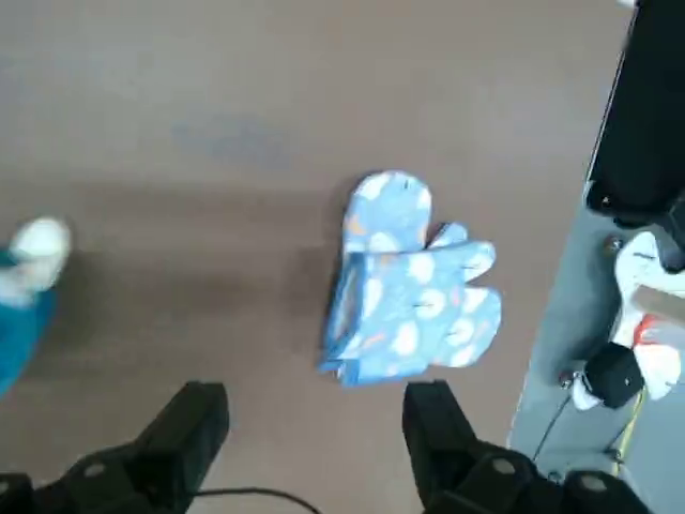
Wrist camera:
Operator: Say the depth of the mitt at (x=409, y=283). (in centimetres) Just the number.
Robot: 47.3
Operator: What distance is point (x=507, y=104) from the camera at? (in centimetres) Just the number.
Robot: 50.9
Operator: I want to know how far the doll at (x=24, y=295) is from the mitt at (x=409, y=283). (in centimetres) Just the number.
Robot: 34.9
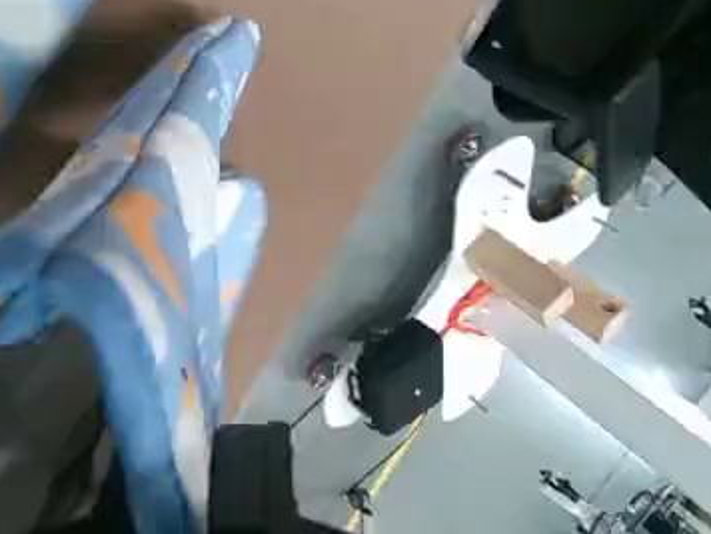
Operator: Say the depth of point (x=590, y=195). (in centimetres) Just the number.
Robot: 224.0
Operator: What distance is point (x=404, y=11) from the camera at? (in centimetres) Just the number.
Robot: 35.2
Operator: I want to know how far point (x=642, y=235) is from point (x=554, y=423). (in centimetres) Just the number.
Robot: 103.2
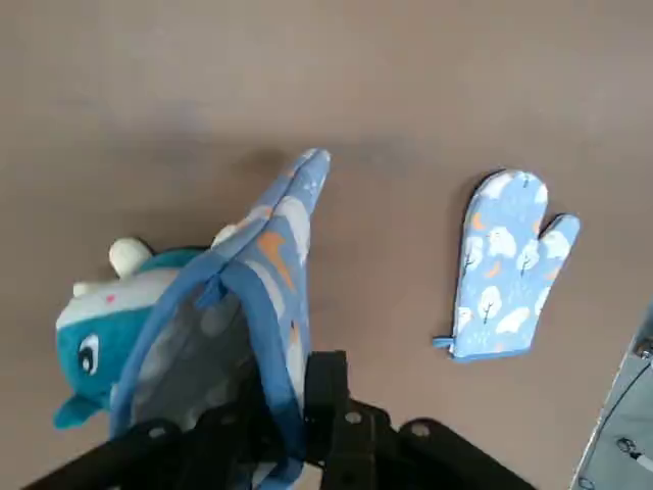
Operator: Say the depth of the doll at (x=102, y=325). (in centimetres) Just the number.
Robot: 26.8
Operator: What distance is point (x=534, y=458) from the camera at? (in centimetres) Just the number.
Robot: 69.6
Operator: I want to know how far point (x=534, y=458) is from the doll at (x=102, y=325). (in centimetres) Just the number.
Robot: 74.5
